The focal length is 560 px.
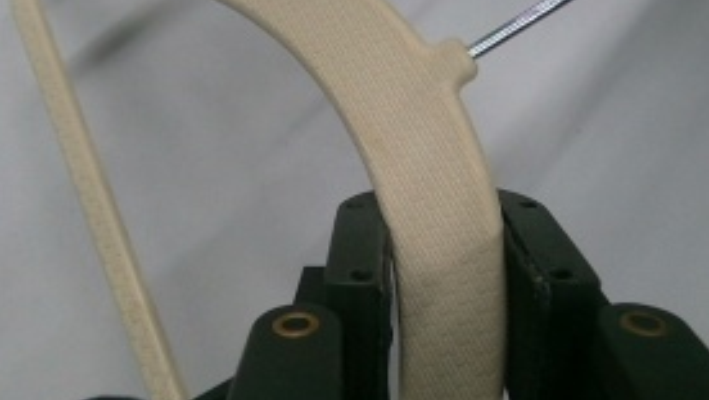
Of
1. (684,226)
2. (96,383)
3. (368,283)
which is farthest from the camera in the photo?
(684,226)

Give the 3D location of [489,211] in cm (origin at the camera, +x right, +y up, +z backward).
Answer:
(1.9, -0.2, -7.9)

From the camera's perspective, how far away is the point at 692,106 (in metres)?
0.149

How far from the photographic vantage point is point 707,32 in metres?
0.159

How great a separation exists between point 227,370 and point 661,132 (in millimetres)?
124

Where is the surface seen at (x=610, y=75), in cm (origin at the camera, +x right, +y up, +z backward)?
(7.1, 3.5, -15.1)

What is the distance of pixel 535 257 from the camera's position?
0.074 m

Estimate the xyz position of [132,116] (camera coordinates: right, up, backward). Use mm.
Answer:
(-54, 20, -139)

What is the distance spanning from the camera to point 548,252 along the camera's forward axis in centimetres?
7.5

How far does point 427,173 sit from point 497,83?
0.080 meters

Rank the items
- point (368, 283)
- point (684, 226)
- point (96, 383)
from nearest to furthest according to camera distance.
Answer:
point (368, 283) < point (96, 383) < point (684, 226)

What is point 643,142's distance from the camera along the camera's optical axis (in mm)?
144

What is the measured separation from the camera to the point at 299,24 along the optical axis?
87 millimetres

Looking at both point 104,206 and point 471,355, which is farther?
point 104,206

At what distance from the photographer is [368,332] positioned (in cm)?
7.1

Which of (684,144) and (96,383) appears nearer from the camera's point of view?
(96,383)

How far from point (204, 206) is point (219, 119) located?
0.023 metres

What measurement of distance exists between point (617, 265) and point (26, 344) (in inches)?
5.26

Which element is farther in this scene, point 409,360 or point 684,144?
point 684,144

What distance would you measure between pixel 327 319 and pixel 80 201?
8.0 cm

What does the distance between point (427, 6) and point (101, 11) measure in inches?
3.45

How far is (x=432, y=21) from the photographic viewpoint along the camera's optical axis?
15.5 cm

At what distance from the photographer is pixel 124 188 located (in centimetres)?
13.3
